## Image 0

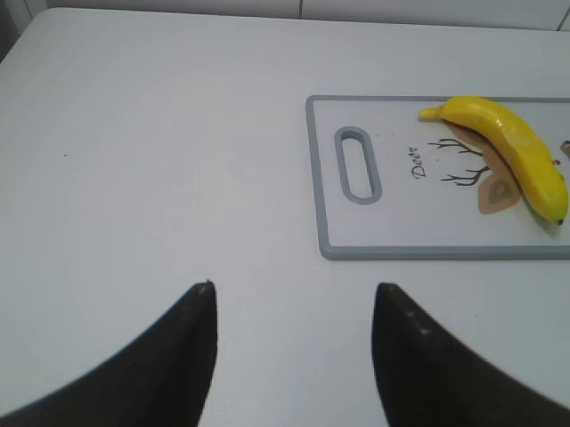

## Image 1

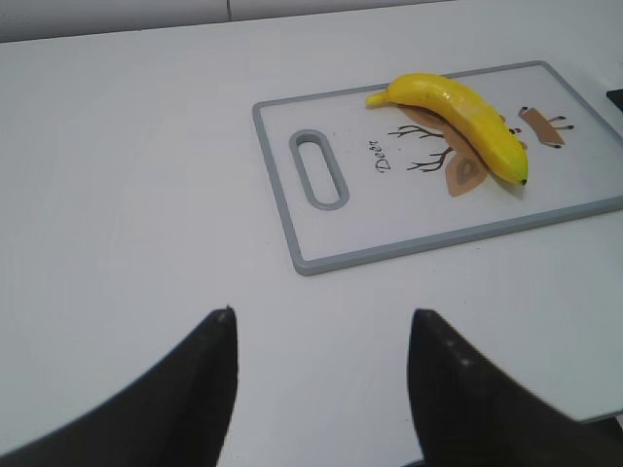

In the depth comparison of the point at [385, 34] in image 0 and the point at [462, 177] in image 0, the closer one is the point at [462, 177] in image 0.
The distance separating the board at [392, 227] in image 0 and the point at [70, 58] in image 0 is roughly 46 cm.
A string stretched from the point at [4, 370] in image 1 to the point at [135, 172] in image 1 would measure 20 cm.
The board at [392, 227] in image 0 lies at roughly 41 cm from the camera.
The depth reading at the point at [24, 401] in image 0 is 31 cm.
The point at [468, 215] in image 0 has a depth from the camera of 42 cm.
